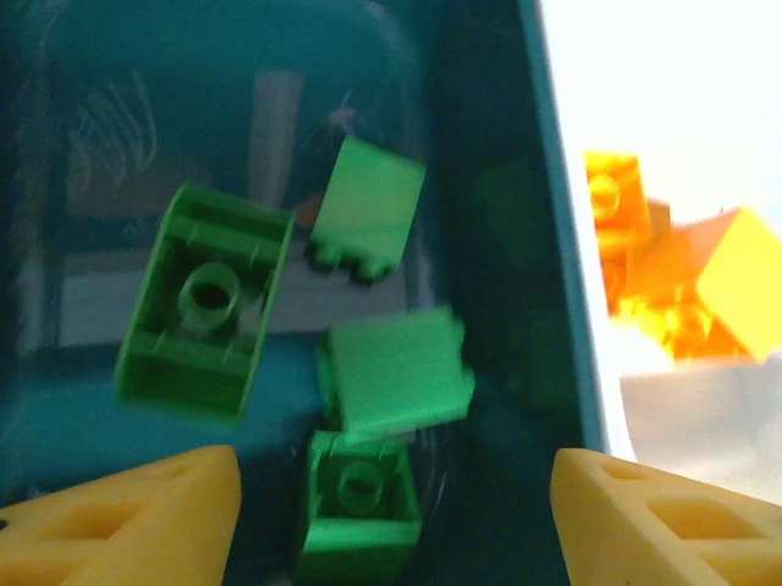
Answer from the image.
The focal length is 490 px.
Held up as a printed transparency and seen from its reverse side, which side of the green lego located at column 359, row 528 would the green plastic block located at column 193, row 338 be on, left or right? Right
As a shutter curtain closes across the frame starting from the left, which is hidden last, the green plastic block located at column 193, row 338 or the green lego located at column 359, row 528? The green lego
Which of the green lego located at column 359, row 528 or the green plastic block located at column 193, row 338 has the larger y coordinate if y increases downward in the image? The green lego
